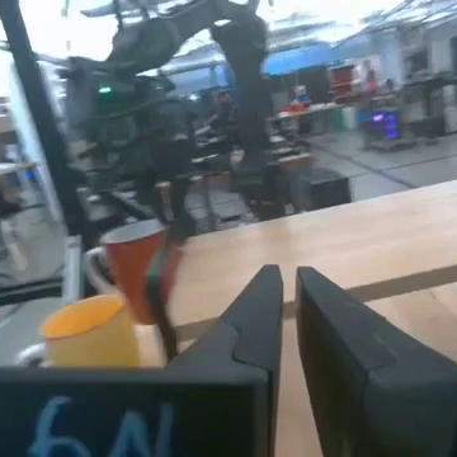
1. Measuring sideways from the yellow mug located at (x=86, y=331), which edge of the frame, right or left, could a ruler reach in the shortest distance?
Left
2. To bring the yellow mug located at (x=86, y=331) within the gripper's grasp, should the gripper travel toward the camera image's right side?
No
